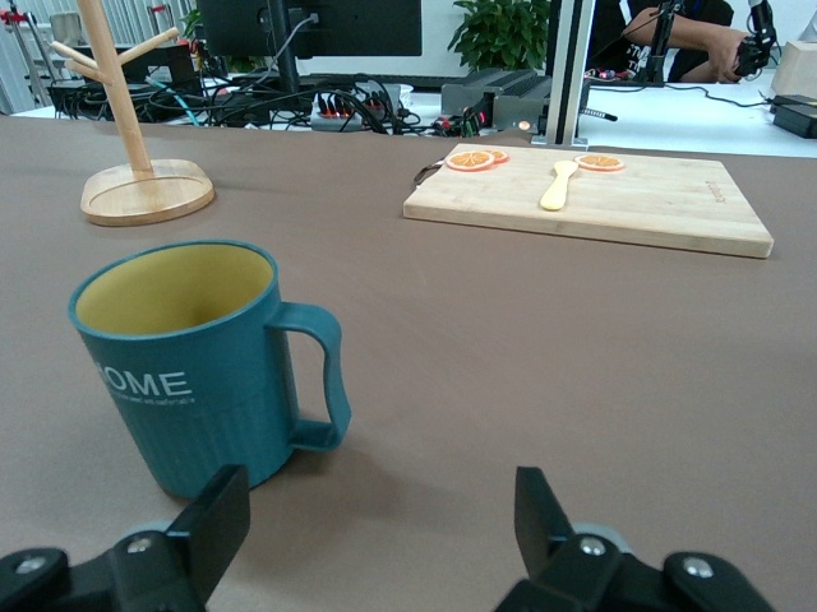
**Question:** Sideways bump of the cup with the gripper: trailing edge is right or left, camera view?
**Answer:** Right.

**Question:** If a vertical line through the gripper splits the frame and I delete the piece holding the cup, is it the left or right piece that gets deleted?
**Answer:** Left.

